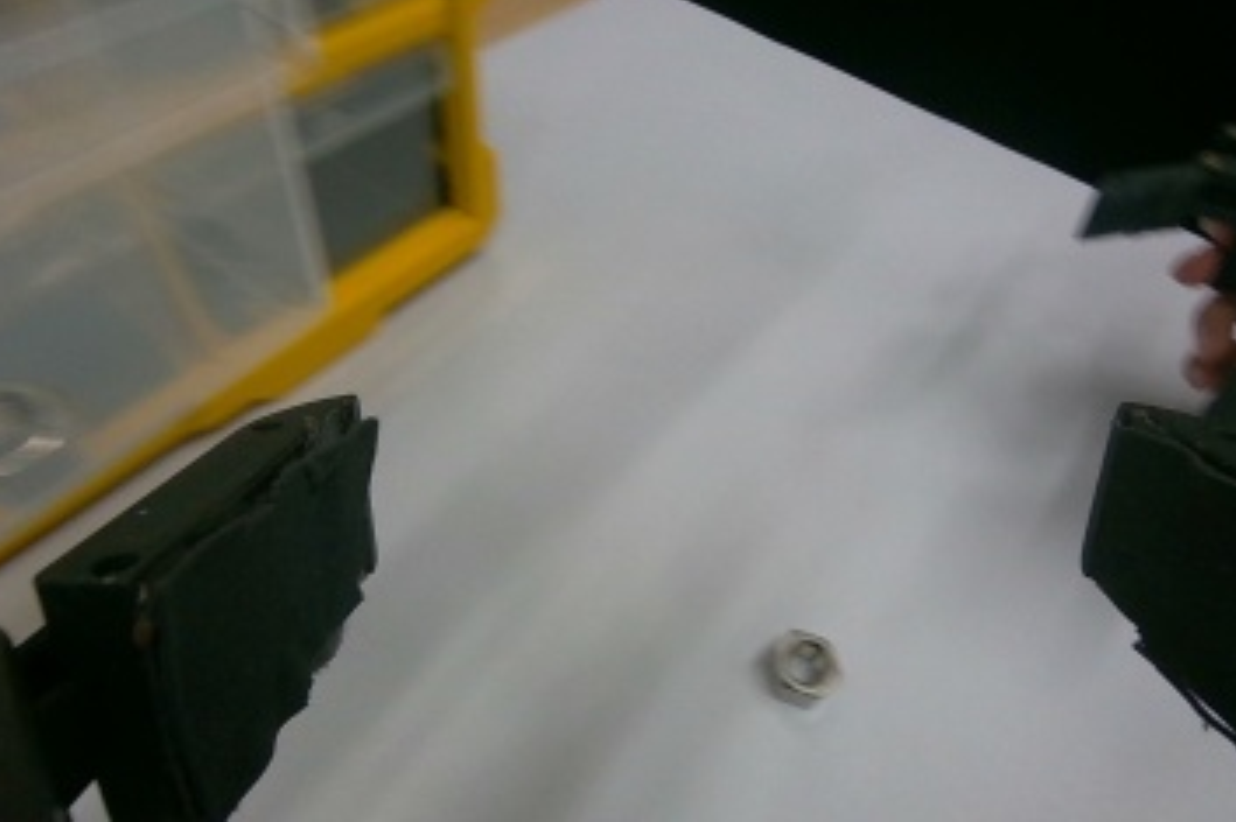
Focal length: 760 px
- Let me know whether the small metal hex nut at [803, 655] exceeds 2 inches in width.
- no
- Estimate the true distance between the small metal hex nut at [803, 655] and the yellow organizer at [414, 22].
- around 9.9 inches
